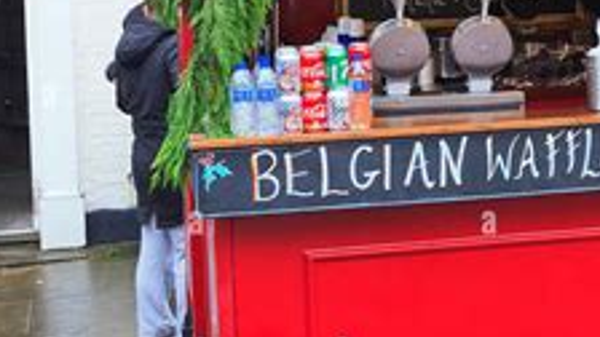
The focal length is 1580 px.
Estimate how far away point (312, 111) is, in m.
5.77
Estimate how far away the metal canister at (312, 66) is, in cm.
575.8
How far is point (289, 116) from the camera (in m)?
5.73
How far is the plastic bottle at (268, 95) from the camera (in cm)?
567.2
